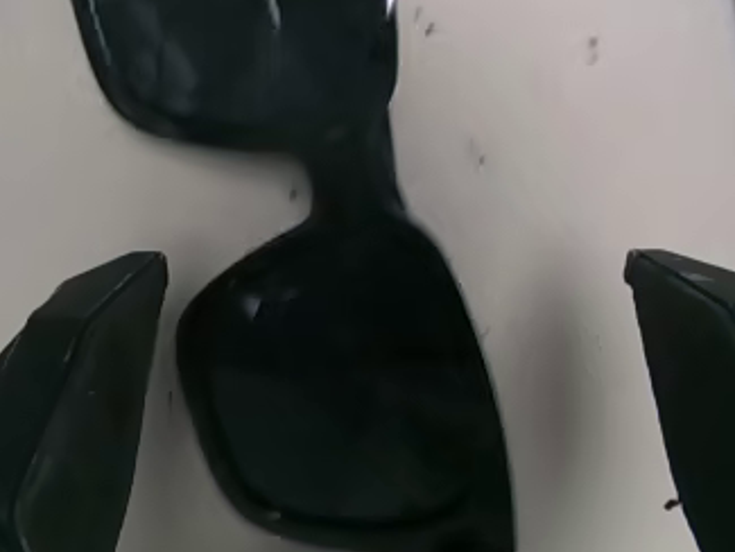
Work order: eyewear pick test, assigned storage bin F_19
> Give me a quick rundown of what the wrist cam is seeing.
A pair of black sunglasses lies on a pale, slightly marked surface, with part of it cut off by the frame. Dark gripper fingers show at the left and right edges, on either side of the lower lens.
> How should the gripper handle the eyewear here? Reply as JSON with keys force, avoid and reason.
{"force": "gentle", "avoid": "pressing on or scraping the lenses", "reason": "lenses can scratch and the frame could bend or snap"}
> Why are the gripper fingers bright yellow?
They aren't, they're black.
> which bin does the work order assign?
The work order assigns storage bin F_19.
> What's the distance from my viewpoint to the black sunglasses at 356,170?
The depth is 6.1 in.
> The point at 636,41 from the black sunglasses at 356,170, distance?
approx 2.6 in
